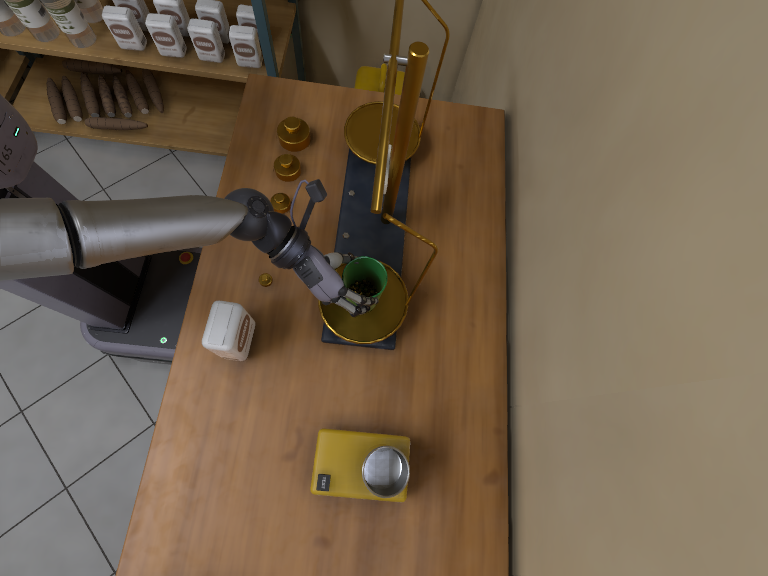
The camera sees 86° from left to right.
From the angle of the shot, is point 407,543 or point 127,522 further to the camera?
point 127,522

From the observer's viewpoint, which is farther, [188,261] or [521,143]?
[188,261]

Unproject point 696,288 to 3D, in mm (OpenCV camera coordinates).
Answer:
(288, 0, 376)

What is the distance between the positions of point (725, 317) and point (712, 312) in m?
0.014

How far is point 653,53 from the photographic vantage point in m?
0.476

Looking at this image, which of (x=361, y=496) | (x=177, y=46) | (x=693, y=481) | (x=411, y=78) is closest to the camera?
(x=693, y=481)

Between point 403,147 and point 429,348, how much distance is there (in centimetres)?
37.3

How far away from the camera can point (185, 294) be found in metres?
1.397

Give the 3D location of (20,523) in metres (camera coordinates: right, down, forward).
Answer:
(-1.199, 0.777, 1.347)

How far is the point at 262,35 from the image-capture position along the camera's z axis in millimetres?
1188

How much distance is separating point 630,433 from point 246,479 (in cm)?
57.6

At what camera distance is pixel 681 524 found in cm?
36.2

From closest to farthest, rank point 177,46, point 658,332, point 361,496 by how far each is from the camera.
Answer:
point 658,332, point 361,496, point 177,46

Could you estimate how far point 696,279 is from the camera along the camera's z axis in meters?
0.377

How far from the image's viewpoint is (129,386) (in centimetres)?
151.5

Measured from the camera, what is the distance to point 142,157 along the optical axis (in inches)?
72.09

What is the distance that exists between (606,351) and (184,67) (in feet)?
4.851

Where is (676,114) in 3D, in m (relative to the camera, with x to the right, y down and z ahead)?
(0.306, -0.182, 0.428)

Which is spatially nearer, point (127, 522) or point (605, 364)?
point (605, 364)

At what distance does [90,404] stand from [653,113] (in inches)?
71.58

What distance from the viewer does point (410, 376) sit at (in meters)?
0.763

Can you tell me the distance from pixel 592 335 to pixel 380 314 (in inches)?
13.88

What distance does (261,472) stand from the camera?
0.689 m
